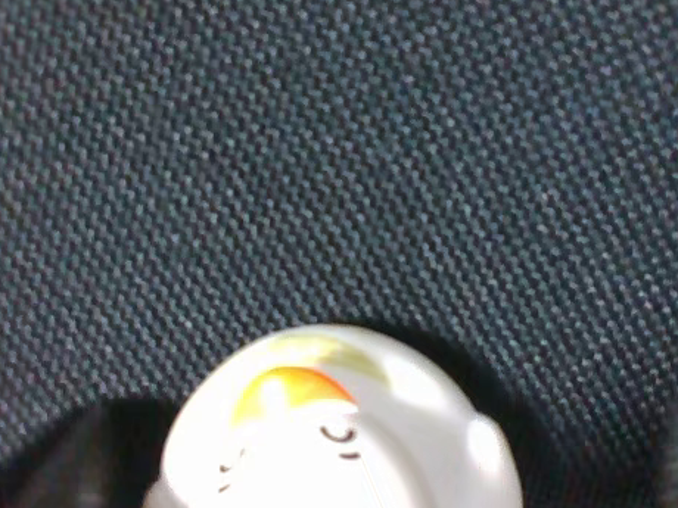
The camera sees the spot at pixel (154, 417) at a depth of 13 cm.
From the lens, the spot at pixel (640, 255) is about 12 cm away.
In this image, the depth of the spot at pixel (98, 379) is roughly 13 cm.
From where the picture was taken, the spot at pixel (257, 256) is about 12 cm away.
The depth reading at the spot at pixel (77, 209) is 12 cm.
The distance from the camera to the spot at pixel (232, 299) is 12 cm.
